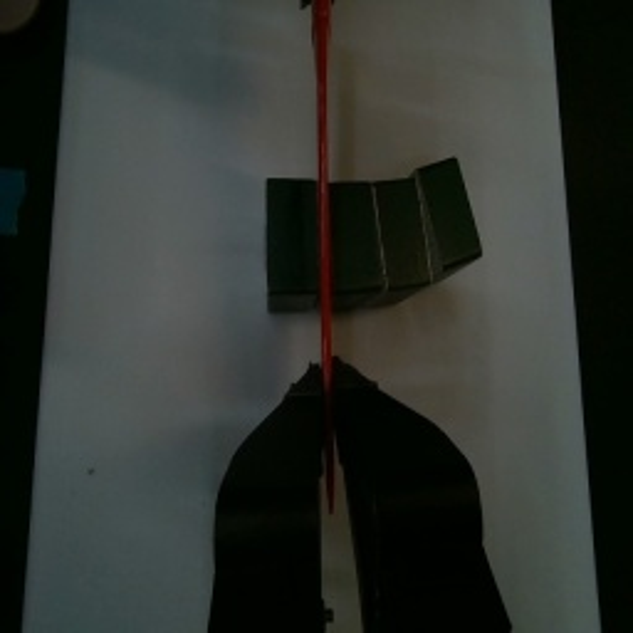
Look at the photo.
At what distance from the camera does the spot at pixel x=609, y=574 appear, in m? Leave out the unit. 0.185
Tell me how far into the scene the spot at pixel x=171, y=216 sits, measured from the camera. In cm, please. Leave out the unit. 18.7
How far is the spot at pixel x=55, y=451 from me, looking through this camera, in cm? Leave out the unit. 16.6
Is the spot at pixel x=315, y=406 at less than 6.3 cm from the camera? nope
